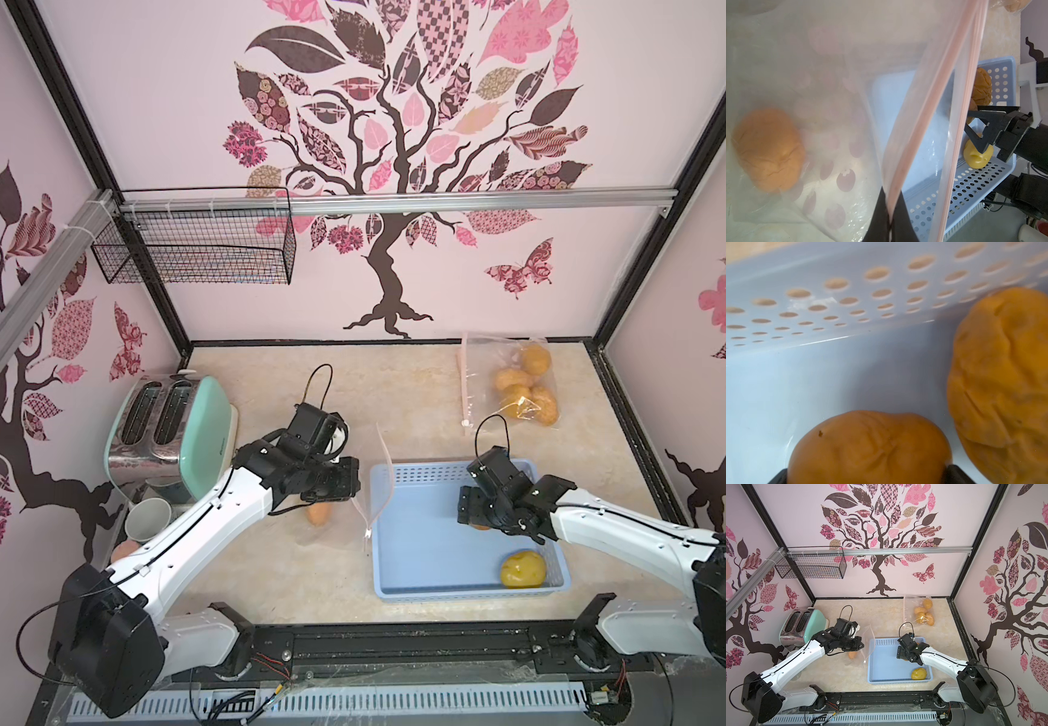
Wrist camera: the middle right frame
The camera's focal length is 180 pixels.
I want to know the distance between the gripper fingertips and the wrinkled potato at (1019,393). The gap is 3.0 in.
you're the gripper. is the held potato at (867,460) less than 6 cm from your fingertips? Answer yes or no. Yes
